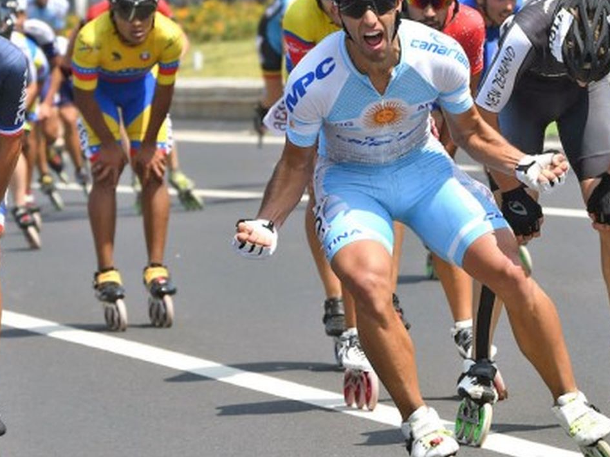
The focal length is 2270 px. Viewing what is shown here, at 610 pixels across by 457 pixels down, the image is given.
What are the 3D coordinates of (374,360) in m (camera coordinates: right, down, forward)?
(0.24, 0.46, 7.84)

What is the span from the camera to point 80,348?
12.0 metres

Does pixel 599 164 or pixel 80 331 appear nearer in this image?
pixel 599 164

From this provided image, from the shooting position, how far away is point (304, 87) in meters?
8.03

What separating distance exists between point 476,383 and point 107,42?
483 cm

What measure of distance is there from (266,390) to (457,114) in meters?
2.57

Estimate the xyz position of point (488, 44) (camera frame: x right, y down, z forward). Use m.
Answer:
(1.01, -1.01, 12.45)

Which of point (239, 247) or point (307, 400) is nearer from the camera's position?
point (239, 247)

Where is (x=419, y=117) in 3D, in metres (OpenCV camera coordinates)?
(0.42, -0.40, 8.28)

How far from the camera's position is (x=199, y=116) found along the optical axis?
32.1 metres

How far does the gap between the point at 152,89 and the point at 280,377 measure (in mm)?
3180

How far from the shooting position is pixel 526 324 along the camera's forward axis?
7.95m

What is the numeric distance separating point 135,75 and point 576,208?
4.81m

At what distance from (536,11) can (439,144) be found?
30.2 inches

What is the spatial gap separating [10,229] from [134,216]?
1.04m

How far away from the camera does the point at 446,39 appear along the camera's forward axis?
819 cm

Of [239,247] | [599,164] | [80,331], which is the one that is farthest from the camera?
[80,331]

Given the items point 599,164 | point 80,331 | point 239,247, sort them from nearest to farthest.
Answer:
point 239,247 < point 599,164 < point 80,331

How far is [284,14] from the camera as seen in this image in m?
11.3

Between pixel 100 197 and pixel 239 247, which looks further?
pixel 100 197

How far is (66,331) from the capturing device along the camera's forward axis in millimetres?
12667

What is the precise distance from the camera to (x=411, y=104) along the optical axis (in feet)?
26.8

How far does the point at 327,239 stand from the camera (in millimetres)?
8095
